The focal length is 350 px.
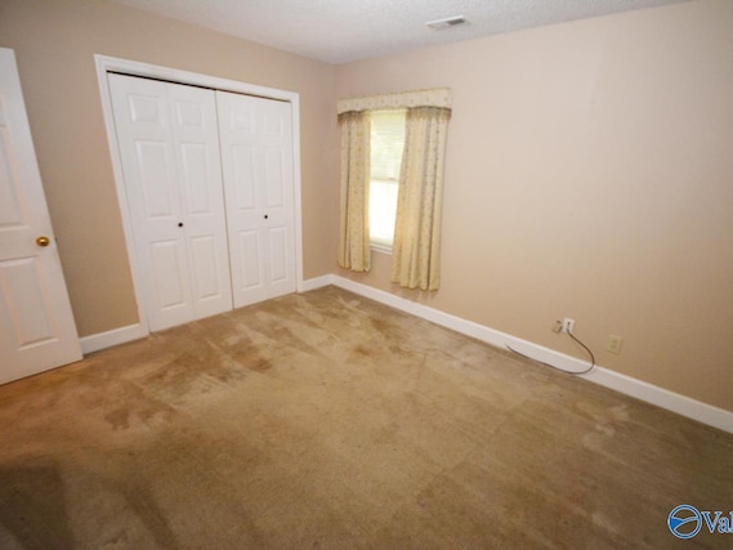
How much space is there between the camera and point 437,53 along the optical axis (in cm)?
293

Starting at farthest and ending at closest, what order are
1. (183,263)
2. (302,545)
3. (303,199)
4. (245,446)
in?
1. (303,199)
2. (183,263)
3. (245,446)
4. (302,545)

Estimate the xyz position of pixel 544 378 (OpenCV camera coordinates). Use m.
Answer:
(1.35, 0.78, 2.57)

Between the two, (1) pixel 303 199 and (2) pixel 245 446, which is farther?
(1) pixel 303 199

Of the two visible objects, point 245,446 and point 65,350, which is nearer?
point 245,446

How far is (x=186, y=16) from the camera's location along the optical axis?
2.63m

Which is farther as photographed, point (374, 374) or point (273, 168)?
point (273, 168)

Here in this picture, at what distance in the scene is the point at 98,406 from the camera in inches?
86.5

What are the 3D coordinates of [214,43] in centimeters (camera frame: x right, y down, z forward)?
(-125, -192, 293)

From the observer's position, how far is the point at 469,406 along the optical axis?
88.8 inches

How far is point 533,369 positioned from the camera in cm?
269

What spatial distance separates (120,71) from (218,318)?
6.87 ft

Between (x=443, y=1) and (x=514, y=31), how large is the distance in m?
0.74

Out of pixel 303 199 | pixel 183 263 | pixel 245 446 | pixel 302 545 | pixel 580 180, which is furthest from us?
pixel 303 199

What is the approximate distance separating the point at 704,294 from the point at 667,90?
1.25 m

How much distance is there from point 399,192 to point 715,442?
9.37 ft

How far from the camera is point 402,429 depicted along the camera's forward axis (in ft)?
6.73

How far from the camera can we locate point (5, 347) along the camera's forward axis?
236 centimetres

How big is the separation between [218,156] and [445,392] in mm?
2767

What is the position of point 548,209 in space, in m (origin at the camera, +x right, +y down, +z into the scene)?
(1.38, -0.50, 2.56)

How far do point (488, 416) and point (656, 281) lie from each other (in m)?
1.41

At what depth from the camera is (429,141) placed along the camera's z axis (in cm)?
304

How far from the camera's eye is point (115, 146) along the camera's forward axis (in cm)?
265
